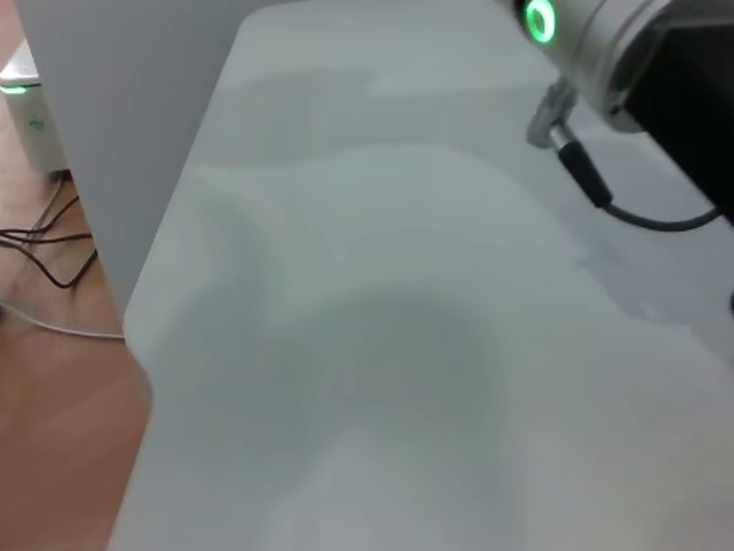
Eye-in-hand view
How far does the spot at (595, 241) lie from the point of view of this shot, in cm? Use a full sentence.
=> From the viewpoint of this photo, the spot at (595, 241) is 41.4 centimetres away.
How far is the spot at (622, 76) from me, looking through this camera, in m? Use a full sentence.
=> Relative to the camera, the spot at (622, 76) sits at a depth of 0.301 metres.
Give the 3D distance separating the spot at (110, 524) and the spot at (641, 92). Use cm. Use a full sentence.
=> distance from the spot at (110, 524) to the spot at (641, 92) is roughly 108.4 centimetres
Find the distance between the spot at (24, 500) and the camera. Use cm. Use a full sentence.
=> Along the camera's viewing axis, the spot at (24, 500) is 128.4 centimetres out.
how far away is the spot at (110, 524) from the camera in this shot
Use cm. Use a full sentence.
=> From the viewpoint of this photo, the spot at (110, 524) is 123.3 centimetres away.
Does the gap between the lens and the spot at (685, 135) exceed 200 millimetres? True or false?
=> True
